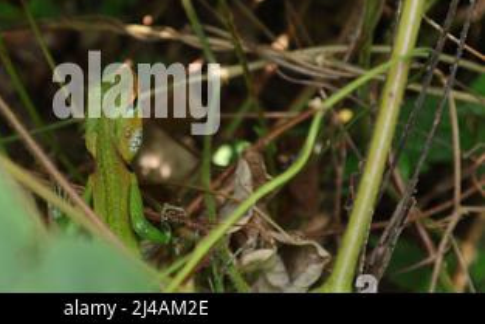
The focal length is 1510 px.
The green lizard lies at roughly 0.914 m from the camera.
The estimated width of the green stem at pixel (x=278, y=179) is 0.006 m.
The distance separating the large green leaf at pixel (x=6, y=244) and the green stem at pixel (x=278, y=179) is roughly 0.253 m.
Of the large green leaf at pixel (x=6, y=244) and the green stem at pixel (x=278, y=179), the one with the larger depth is the green stem.
